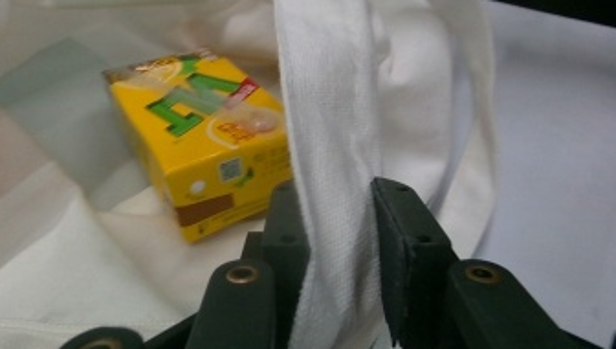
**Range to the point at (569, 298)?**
180 mm

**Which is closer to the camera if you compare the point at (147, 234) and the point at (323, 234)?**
the point at (323, 234)

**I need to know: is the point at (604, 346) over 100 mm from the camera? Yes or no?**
yes

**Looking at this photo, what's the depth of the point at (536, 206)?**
219 mm

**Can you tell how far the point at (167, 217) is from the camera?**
185 mm

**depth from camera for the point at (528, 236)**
204 mm

